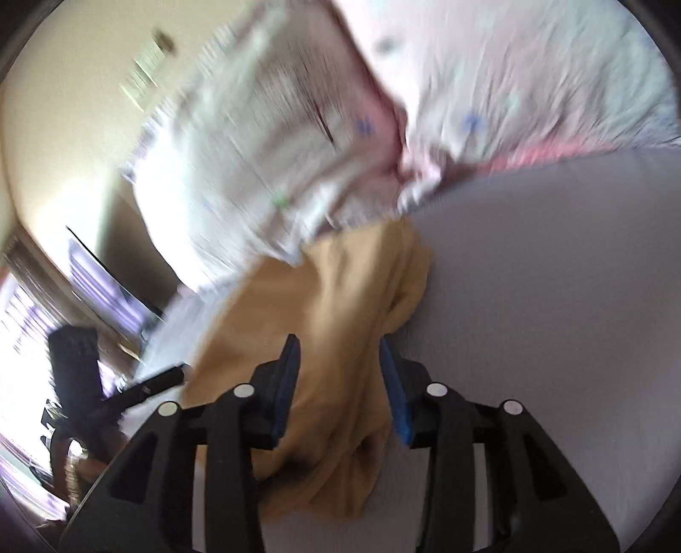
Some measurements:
1. Using depth, how far is the spot at pixel column 210, row 264 from the spot at pixel column 395, row 202 (centimeters)? Number only.
34.6
2. I'd like the distance from the camera to the spot at pixel column 210, row 264. Report lengths in centimeters. Number only.
44.3
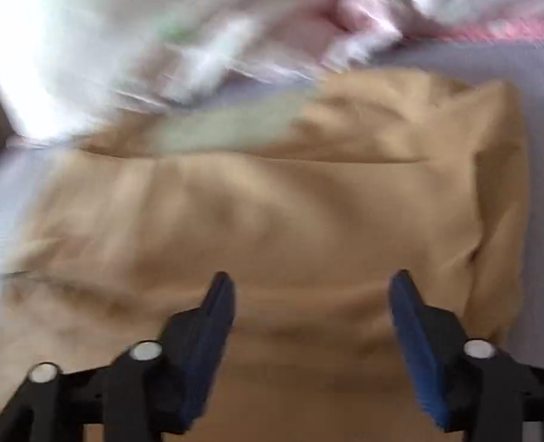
3. Using depth, how far is the spot at pixel column 79, row 267 from the spot at pixel column 23, row 68 (centimeters)? Number only.
28.8
4. I'd like the distance from the camera to the spot at pixel column 205, row 76. Report lengths in centimeters. Number only.
32.9
